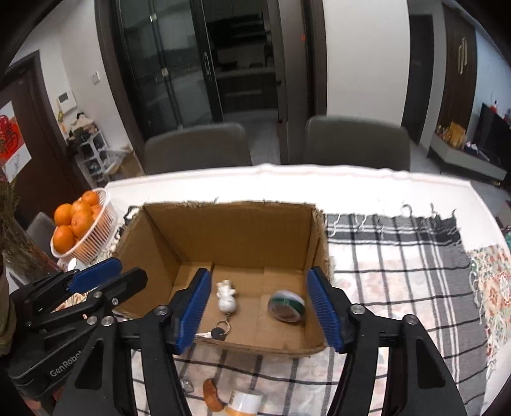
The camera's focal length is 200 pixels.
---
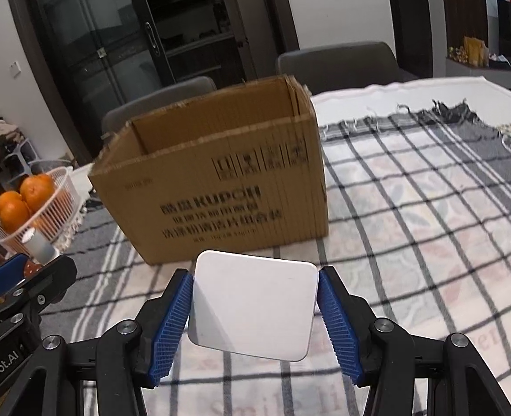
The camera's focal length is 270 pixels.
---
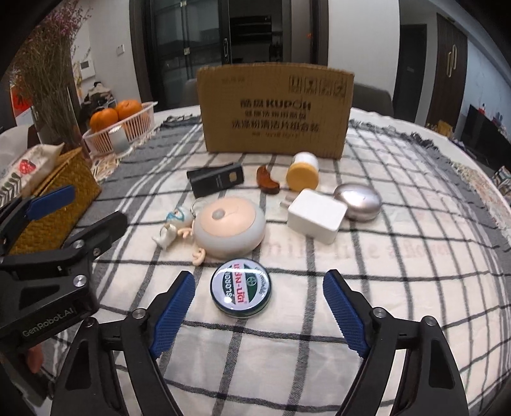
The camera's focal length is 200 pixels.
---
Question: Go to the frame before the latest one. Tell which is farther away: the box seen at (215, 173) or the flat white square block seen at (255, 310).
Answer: box

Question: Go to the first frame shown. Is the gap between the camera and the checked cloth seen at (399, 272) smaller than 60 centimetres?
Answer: yes

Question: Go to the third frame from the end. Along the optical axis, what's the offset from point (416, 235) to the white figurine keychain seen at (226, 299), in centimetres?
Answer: -5.7

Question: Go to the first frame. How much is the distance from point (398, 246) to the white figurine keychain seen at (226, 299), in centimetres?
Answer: 32.8

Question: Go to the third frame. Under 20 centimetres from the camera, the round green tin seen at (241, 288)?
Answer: yes

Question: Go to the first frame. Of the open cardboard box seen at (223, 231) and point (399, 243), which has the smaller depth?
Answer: open cardboard box seen at (223, 231)

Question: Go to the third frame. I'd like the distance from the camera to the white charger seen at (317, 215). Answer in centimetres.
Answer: 18.6

